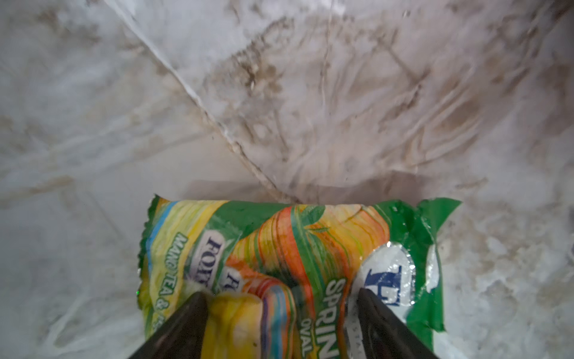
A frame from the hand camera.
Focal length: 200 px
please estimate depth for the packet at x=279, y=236 8.3 cm.
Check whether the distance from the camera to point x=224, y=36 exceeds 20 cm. No.
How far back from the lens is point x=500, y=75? 11.1 cm.
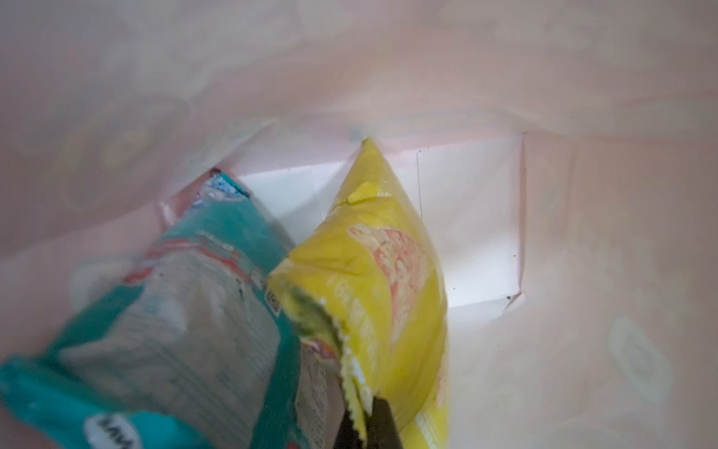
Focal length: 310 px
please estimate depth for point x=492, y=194 21.0 cm.
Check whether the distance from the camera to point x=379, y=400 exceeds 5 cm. Yes.
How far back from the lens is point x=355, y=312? 8.4 cm.
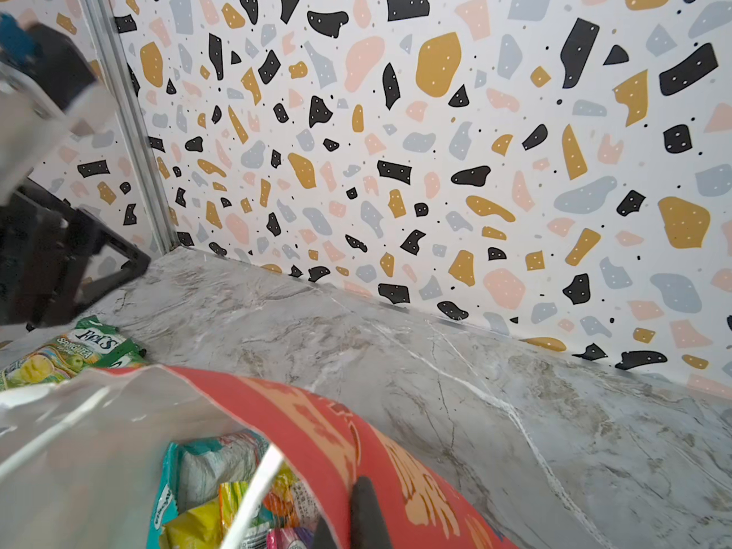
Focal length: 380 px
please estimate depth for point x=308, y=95 55.9 cm.
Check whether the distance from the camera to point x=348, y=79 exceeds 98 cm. No.
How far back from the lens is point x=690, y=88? 38.8 cm.
